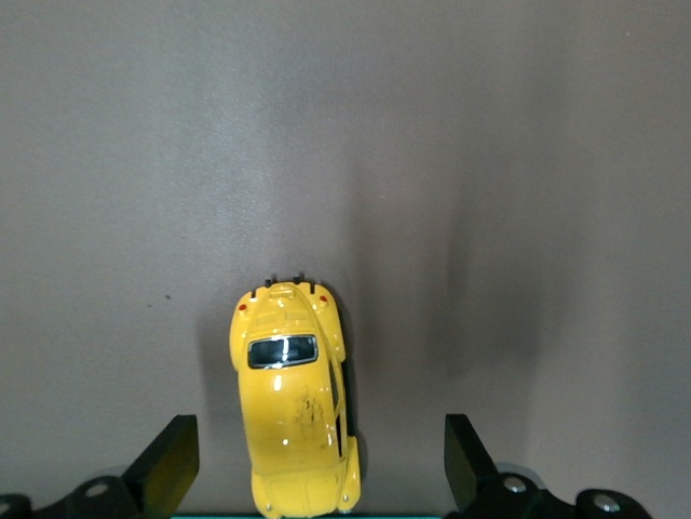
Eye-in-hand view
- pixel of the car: (288,389)
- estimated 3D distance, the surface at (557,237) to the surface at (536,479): 11.2 centimetres.
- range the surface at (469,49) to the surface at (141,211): 13.7 centimetres.
